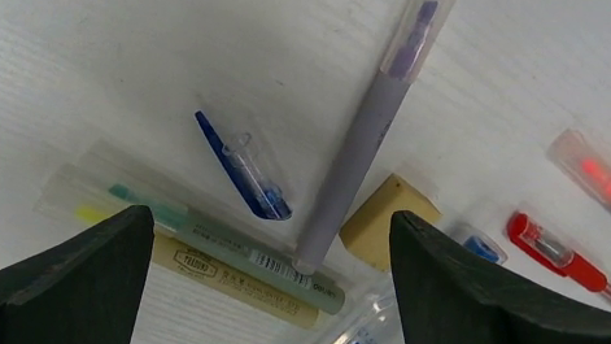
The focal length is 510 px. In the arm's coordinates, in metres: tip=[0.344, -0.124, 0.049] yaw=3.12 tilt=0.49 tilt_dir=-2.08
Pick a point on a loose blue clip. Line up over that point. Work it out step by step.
Loose blue clip: at (244, 166)
Spot straight below the gripper: (250, 171)
Gap right in the image ≈ -0.002 m
Gap up in the image ≈ 0.001 m
Image right, in the arm's axes = (cos(yaw), sin(yaw)) = (cos(3.12), sin(3.12)) = (-1.000, 0.022)
Image up, in the arm's axes = (-sin(yaw), cos(yaw)) = (-0.022, -1.000)
Move = gap right · image right + gap up · image up = -0.002 · (-1.000, 0.022) + 0.001 · (-0.022, -1.000) = (0.002, -0.001) m
Target = tip + move = (0.344, -0.124) + (0.002, -0.001) = (0.346, -0.125) m
Distance to move = √(0.002² + (-0.001)²) = 0.002 m
Already lined up (within 0.02 m)? 0.002 < 0.02, so yes
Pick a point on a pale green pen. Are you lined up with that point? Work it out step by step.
Pale green pen: at (251, 252)
Spot straight below the gripper: (250, 171)
Gap right in the image ≈ -0.001 m
Gap up in the image ≈ -0.032 m
Image right, in the arm's axes = (cos(yaw), sin(yaw)) = (cos(3.12), sin(3.12)) = (-1.000, 0.022)
Image up, in the arm's axes = (-sin(yaw), cos(yaw)) = (-0.022, -1.000)
Move = gap right · image right + gap up · image up = -0.001 · (-1.000, 0.022) + (-0.032) · (-0.022, -1.000) = (0.002, 0.032) m
Target = tip + move = (0.344, -0.124) + (0.002, 0.032) = (0.346, -0.092) m
Distance to move = √(0.002² + 0.032²) = 0.032 m
Lined up (within 0.02 m)? 0.032 ≥ 0.02, so no
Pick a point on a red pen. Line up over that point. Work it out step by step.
Red pen: at (558, 257)
Spot straight below the gripper: (250, 171)
Gap right in the image ≈ 0.131 m
Gap up in the image ≈ -0.053 m
Image right, in the arm's axes = (cos(yaw), sin(yaw)) = (cos(3.12), sin(3.12)) = (-1.000, 0.022)
Image up, in the arm's axes = (-sin(yaw), cos(yaw)) = (-0.022, -1.000)
Move = gap right · image right + gap up · image up = 0.131 · (-1.000, 0.022) + (-0.053) · (-0.022, -1.000) = (-0.130, 0.056) m
Target = tip + move = (0.344, -0.124) + (-0.130, 0.056) = (0.214, -0.068) m
Distance to move = √((-0.130)² + 0.056²) = 0.142 m
Already lined up (within 0.02 m)? 0.142 ≥ 0.02, so no
